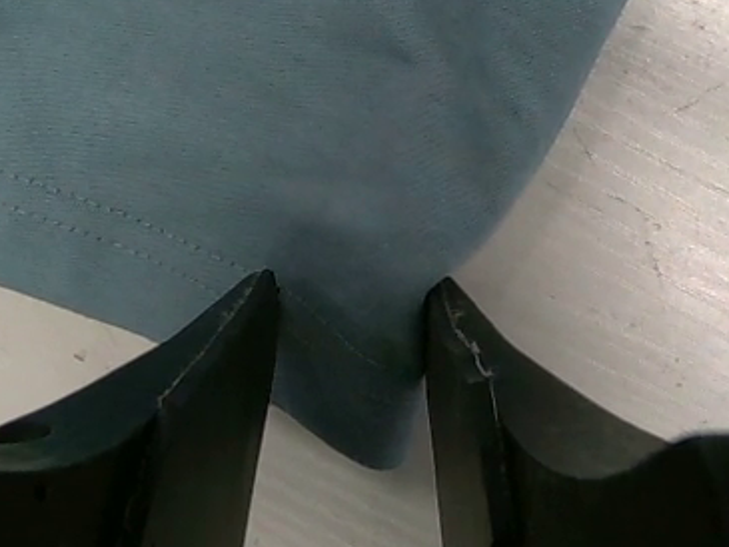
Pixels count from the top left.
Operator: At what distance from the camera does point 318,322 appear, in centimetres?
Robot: Approximately 15.4cm
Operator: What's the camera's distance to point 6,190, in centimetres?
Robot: Approximately 15.7cm
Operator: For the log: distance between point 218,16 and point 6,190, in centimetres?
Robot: Approximately 5.7cm
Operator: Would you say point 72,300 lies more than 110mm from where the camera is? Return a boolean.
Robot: True
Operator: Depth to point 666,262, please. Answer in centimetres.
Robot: Approximately 13.7cm
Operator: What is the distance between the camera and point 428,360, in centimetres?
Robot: Approximately 15.2cm
